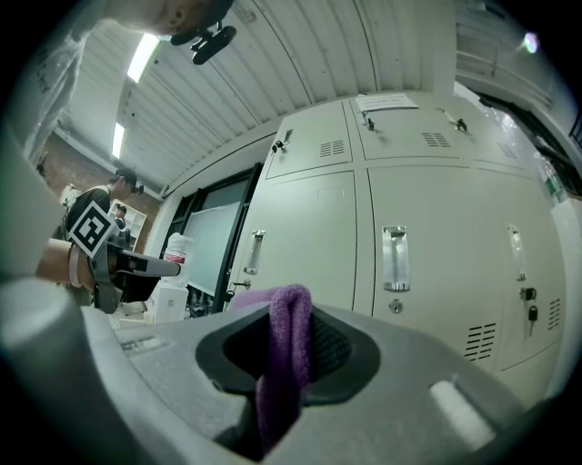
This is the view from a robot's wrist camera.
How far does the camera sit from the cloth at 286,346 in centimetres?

7.1 cm

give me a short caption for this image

a gripper holds a purple cloth in front of a row of metal lockers.

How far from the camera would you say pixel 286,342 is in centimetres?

7.2 cm

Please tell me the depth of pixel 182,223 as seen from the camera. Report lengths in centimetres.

246.7 cm

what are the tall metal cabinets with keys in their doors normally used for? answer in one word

storage

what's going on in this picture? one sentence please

a fisheye view from a gripper shows a purple cloth held in its jaws, with pale metal cabinets ahead and people off to the left.

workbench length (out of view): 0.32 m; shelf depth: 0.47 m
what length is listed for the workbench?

0.32 m

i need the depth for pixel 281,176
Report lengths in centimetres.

39.4 cm

